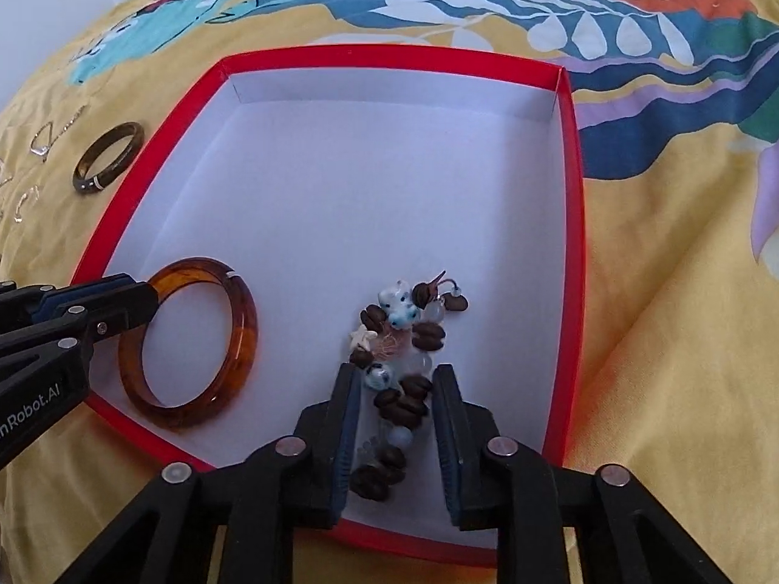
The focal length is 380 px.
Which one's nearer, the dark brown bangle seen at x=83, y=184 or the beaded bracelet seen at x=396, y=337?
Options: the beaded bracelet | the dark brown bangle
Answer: the beaded bracelet
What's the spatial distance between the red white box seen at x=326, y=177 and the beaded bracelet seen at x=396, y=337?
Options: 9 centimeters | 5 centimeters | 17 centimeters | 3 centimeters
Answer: 9 centimeters
